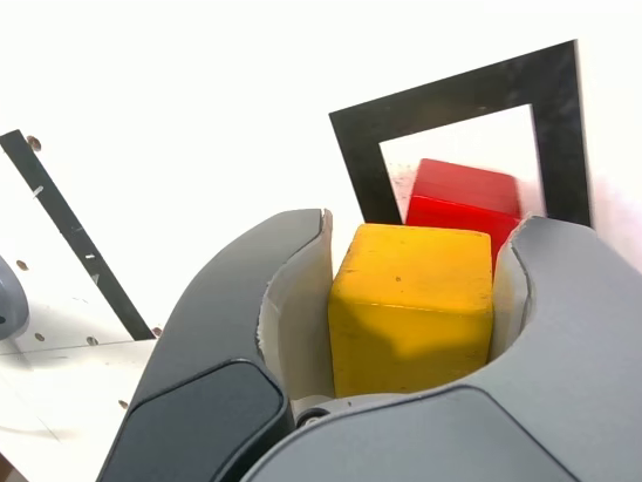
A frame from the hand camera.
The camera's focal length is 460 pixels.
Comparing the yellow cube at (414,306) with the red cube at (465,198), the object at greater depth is the red cube.
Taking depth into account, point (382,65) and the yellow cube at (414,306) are 12 centimeters apart.
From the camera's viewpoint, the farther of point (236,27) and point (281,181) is point (281,181).
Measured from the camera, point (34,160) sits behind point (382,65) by 8 centimeters.
